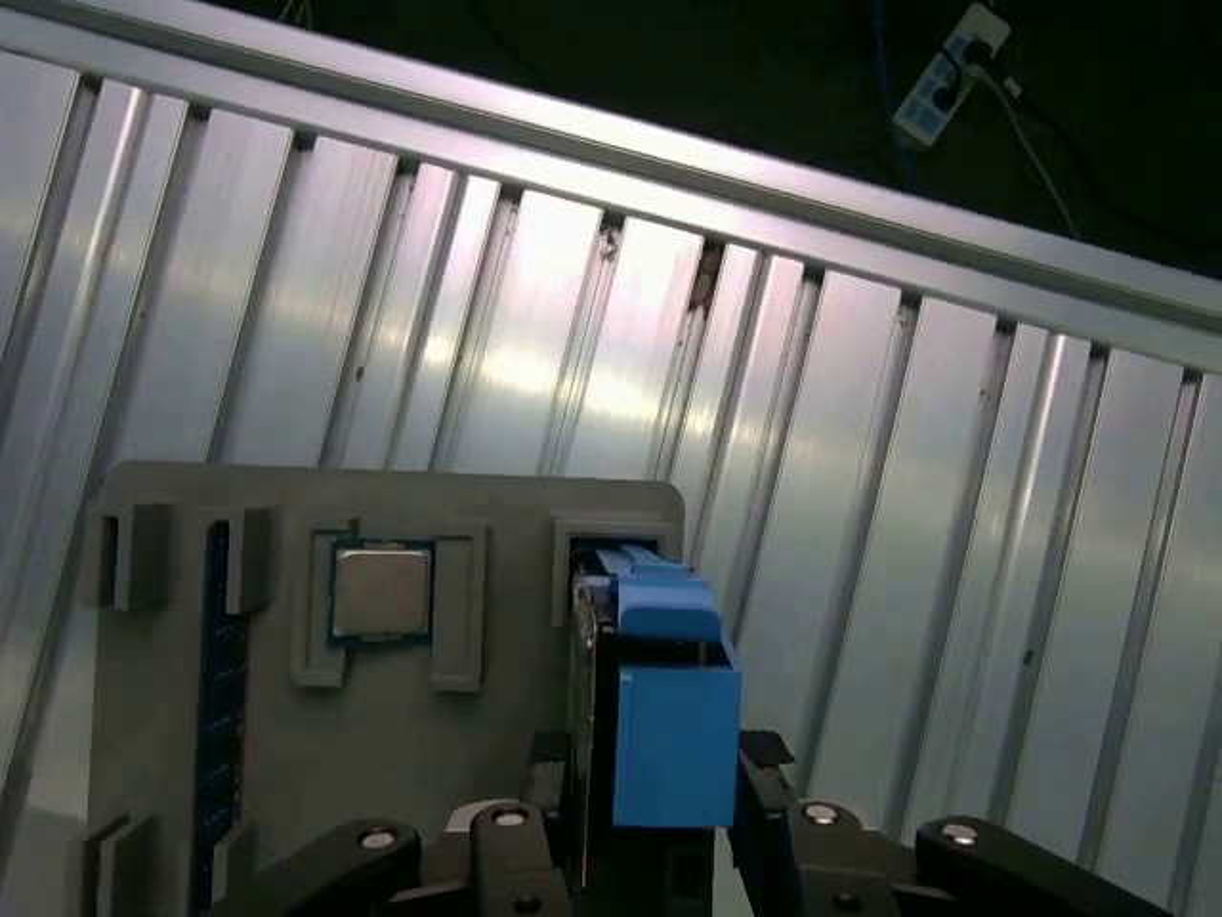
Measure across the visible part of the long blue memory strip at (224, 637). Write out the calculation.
Real span ≈ 10.7 cm
Edge pixels: (216, 844), (229, 525)
Span in the image = √((229 - 216)² + (844 - 525)²) = 319 px
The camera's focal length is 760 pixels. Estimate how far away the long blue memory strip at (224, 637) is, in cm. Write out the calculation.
Distance = focal length × real span / span in the image = 760 × 10.7 / 319 = 25.5 cm
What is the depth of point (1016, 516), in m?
0.298
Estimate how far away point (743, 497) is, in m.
0.290
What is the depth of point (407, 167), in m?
0.289
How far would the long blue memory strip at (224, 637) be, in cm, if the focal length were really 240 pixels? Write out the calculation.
Distance = focal length × real span / span in the image = 240 × 10.7 / 319 = 8.1 cm
